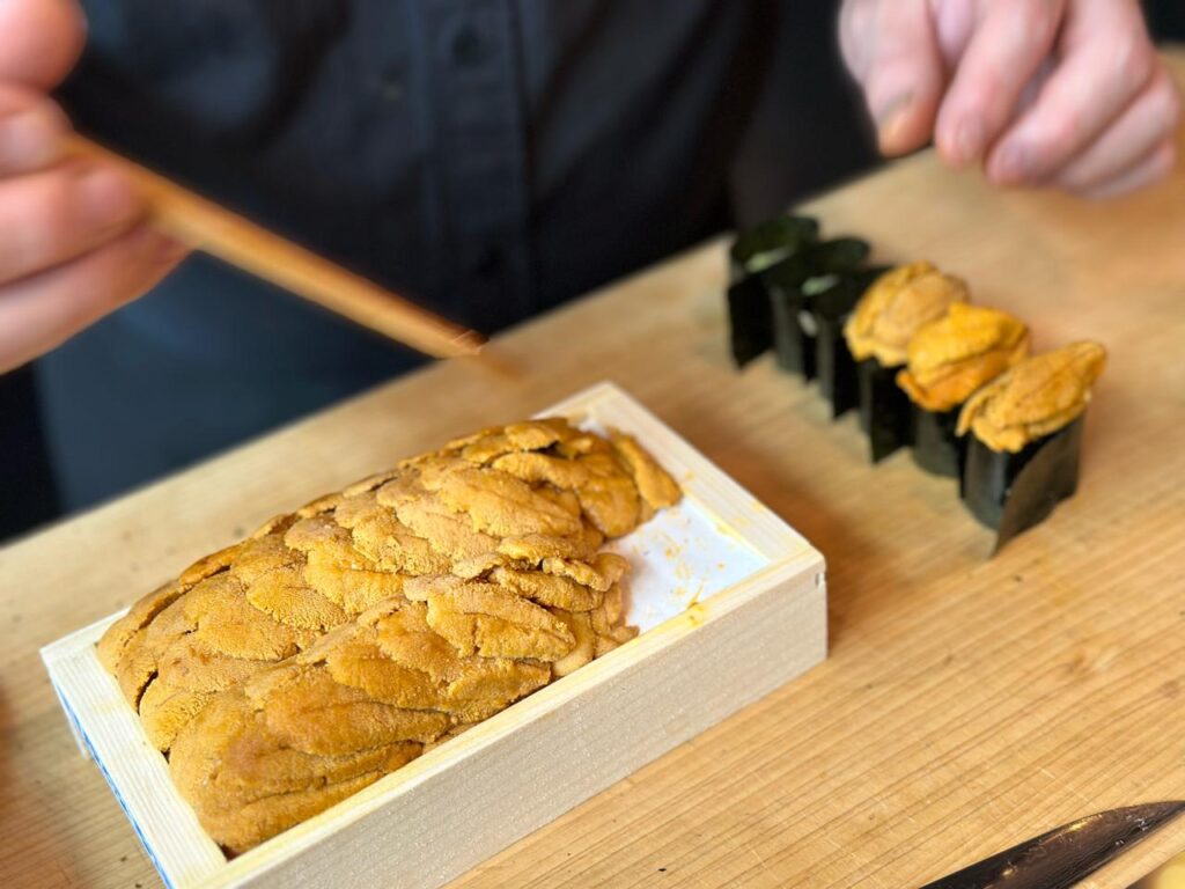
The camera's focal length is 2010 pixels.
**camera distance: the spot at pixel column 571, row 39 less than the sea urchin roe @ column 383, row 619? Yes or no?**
no

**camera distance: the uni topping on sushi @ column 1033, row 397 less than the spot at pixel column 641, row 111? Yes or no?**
yes

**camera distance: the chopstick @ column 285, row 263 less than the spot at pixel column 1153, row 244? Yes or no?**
yes

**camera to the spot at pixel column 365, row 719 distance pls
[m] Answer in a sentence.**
The spot at pixel column 365, row 719 is at a depth of 0.46 m.

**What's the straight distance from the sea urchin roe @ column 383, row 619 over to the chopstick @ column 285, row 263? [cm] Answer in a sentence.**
The straight-line distance between the sea urchin roe @ column 383, row 619 and the chopstick @ column 285, row 263 is 9 cm.

